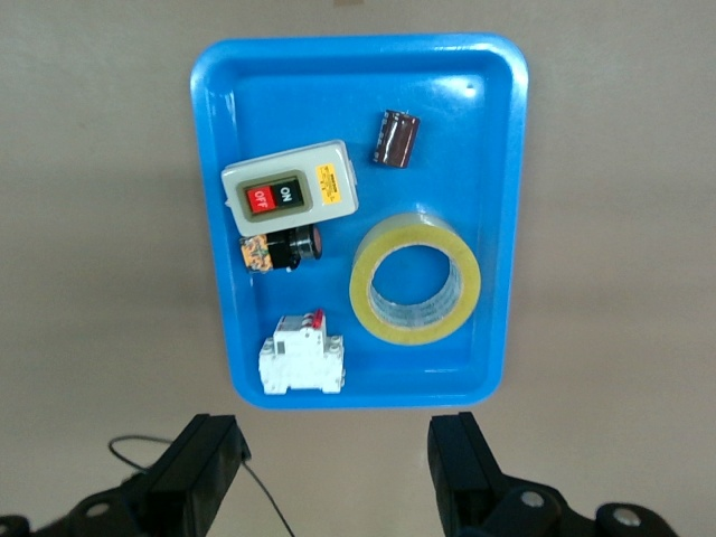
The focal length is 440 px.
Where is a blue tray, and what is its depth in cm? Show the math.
Position in the image: (266, 95)
Endpoints: (358, 37), (366, 406)
Apparent size = sqrt((366 - 358)^2 + (406 - 37)^2) = 369 px
True size ≈ 32.9 cm
Depth = focal length * true size / apparent size = 440 * 32.9 / 369 = 39.2 cm
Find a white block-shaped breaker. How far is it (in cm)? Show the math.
Position in the image: (302, 358)
Endpoints: (259, 353), (342, 351)
Apparent size = sqrt((342 - 259)^2 + (353 - 351)^2) = 83 px
True size ≈ 7.8 cm
Depth = focal length * true size / apparent size = 440 * 7.8 / 83 = 41.3 cm
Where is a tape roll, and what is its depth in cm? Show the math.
Position in the image: (429, 321)
Endpoints: (352, 268), (479, 291)
Apparent size = sqrt((479 - 352)^2 + (291 - 268)^2) = 129 px
True size ≈ 11.0 cm
Depth = focal length * true size / apparent size = 440 * 11.0 / 129 = 37.5 cm
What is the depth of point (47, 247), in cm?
40.8
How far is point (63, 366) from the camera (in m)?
0.452
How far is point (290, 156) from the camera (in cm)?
33.0
